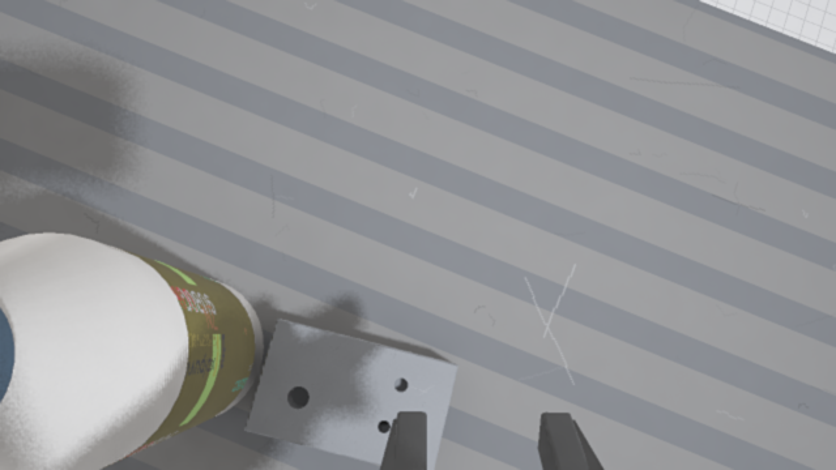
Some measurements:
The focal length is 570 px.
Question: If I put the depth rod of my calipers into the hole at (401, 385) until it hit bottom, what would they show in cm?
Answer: 0.5

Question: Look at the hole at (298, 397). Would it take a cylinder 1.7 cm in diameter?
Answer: No.

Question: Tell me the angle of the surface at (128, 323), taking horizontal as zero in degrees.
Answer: 62

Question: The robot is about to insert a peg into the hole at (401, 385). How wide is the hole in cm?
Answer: 0.5

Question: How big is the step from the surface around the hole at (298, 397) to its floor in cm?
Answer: 1.0

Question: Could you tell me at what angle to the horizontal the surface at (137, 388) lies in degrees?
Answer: 62

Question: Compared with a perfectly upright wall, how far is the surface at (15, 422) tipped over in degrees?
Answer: 27

